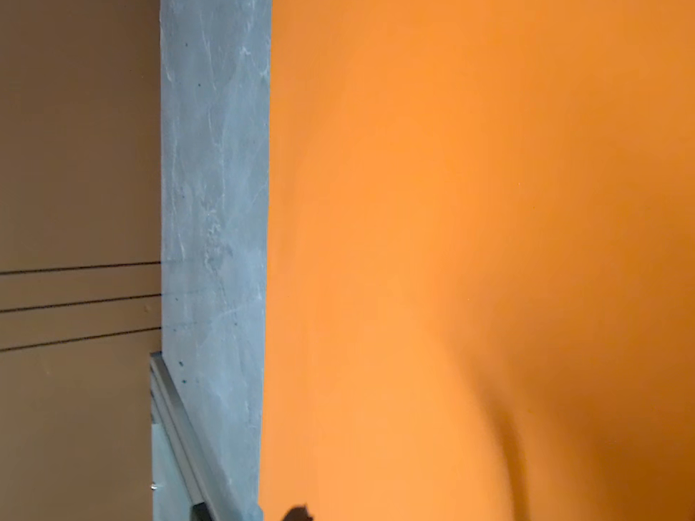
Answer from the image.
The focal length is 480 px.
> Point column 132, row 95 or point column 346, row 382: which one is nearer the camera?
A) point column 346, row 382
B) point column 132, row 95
A
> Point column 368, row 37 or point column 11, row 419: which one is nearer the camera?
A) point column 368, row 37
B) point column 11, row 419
A
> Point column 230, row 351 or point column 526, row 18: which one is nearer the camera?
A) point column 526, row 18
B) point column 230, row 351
A
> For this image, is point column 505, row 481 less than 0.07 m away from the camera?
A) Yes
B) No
B
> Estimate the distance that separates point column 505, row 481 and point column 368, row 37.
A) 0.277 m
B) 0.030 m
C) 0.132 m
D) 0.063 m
C
